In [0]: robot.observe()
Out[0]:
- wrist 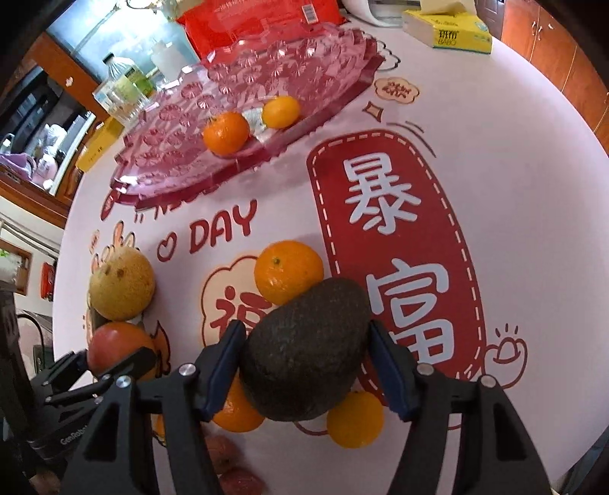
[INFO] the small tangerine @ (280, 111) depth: 175 mm.
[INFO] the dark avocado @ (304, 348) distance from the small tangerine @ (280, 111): 191 mm.
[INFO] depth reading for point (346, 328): 94 mm.
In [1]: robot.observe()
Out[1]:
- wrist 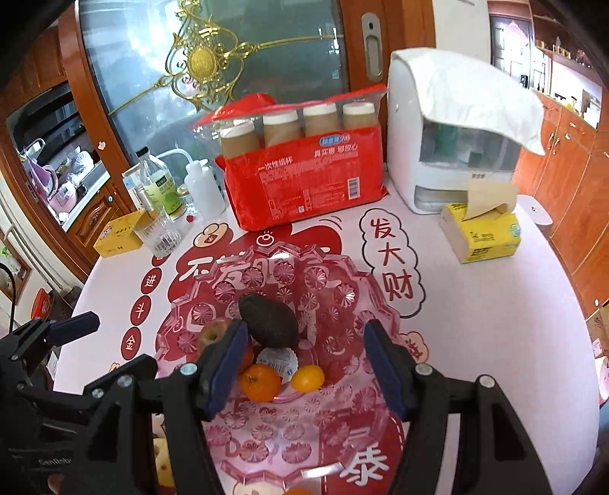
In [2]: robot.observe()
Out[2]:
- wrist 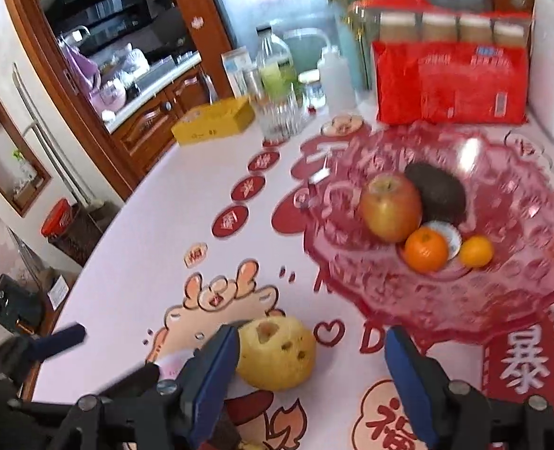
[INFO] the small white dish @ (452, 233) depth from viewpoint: 276 mm.
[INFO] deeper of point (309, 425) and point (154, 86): Point (154, 86).
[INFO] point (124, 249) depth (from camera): 459 mm.
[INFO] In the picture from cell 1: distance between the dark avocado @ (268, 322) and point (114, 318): 360 mm.
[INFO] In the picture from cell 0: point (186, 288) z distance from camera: 178 mm.
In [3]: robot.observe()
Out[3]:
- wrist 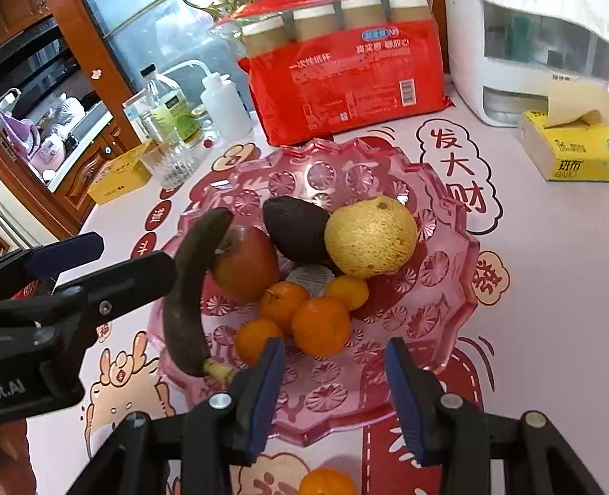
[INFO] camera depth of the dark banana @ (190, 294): 217 mm.
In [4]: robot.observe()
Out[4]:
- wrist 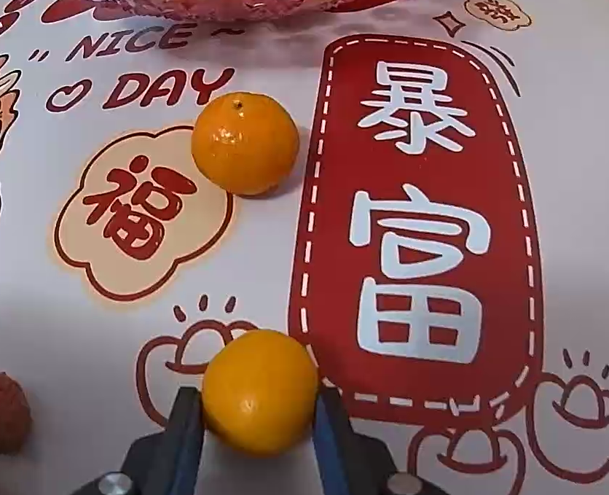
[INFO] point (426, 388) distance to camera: 133 mm.
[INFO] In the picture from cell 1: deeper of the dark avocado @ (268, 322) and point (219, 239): Point (219, 239).
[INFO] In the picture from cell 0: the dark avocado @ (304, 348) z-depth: 86 mm.
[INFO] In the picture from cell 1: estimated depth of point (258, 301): 261 mm.
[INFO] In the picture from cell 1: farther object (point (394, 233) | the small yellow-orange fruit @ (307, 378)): Point (394, 233).
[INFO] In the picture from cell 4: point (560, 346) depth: 137 mm.
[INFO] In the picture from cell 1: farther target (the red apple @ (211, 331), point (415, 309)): Point (415, 309).
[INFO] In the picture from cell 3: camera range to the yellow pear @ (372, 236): 196 mm.
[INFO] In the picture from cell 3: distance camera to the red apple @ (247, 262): 239 mm.
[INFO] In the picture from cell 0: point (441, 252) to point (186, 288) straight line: 198 mm.
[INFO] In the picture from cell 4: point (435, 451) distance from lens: 122 mm.
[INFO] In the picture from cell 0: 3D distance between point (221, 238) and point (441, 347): 180 mm.
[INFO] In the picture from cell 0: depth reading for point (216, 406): 65 mm.
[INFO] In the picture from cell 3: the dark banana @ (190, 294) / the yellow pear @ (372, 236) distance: 145 mm.
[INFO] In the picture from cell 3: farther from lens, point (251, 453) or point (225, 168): Point (225, 168).
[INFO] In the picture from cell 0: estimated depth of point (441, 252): 135 mm.
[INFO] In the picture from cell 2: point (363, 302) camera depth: 197 mm.
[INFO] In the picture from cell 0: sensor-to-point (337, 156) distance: 175 mm.
